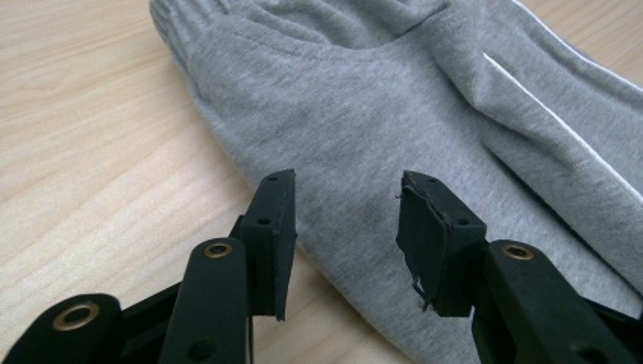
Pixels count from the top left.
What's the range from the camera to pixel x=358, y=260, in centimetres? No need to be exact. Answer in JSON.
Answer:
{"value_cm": 11}
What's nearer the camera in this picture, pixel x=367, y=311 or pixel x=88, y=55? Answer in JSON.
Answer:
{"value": "pixel x=367, y=311"}
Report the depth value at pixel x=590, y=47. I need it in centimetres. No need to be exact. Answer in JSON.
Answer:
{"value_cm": 23}
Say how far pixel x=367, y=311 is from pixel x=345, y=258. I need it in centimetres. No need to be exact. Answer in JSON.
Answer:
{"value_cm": 2}
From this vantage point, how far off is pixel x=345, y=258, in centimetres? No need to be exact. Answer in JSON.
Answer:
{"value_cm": 11}
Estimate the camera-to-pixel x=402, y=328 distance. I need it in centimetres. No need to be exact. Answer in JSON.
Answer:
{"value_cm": 10}
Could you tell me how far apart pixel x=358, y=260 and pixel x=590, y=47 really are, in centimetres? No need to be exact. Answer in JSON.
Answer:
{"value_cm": 25}
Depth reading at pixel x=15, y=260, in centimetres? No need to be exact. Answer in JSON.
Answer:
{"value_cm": 12}
